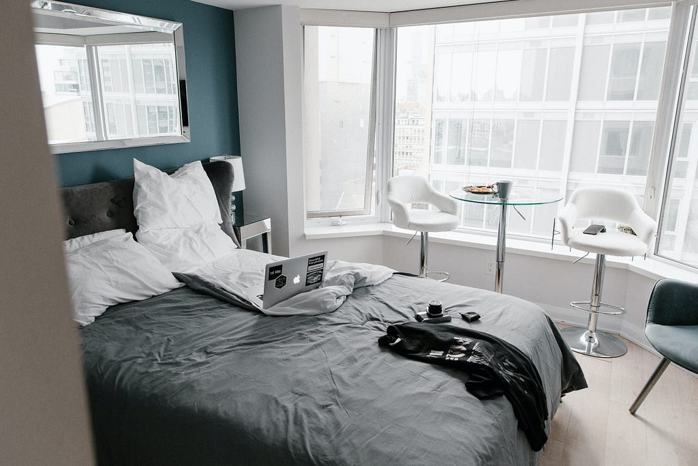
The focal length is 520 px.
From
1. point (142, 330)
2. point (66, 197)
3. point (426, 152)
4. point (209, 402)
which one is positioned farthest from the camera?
point (426, 152)

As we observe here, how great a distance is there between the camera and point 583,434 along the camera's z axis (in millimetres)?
2703

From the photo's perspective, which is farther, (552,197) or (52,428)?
(552,197)

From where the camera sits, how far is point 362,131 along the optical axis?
15.6 ft

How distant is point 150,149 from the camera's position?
3.73 m

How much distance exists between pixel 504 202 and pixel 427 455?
7.67 ft

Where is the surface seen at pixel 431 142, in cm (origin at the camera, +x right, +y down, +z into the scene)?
(77, -84, 479)

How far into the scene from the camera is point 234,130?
4.48 meters

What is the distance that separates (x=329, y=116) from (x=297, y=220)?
0.98 meters

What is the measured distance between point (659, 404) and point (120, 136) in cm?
372

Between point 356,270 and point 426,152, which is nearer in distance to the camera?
point 356,270

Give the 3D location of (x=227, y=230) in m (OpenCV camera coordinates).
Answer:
(-0.90, -0.02, 3.82)

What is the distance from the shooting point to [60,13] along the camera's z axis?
300 cm

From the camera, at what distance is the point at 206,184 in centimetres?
362

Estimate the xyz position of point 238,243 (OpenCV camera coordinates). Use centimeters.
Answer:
(-86, 9, 404)

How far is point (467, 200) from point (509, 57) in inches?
56.8

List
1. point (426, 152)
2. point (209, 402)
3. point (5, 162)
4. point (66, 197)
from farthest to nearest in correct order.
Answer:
point (426, 152), point (66, 197), point (209, 402), point (5, 162)

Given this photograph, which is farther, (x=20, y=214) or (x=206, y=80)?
(x=206, y=80)

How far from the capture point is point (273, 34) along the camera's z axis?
414 cm

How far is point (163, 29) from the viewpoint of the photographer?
3680 mm

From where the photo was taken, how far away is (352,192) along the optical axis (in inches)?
192

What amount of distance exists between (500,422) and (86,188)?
2589 millimetres

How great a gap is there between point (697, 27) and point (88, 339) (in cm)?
408
